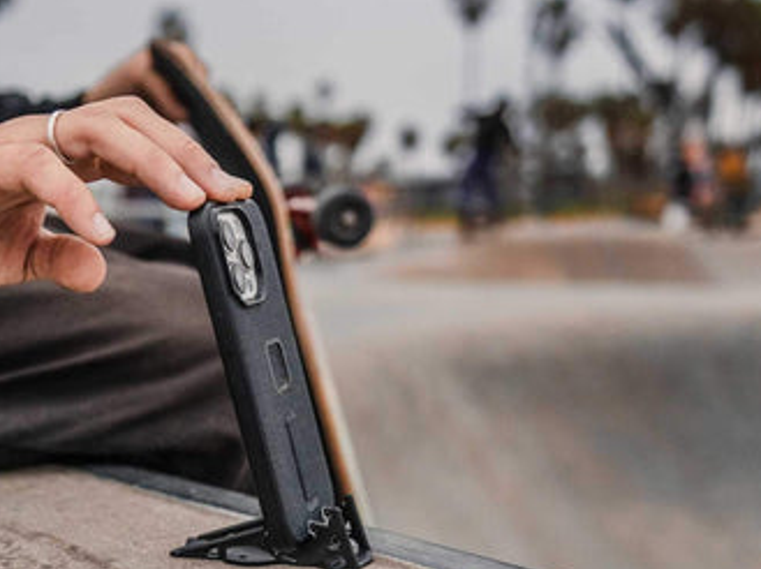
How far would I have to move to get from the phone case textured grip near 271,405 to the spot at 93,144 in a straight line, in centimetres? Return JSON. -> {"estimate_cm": 13.4}
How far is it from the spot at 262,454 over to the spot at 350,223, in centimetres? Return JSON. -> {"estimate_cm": 32.3}
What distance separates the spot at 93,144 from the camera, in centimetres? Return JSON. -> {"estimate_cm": 67.9}
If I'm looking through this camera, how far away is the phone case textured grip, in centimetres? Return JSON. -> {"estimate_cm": 69.1}
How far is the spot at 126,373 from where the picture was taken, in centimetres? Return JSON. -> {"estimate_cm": 93.5}
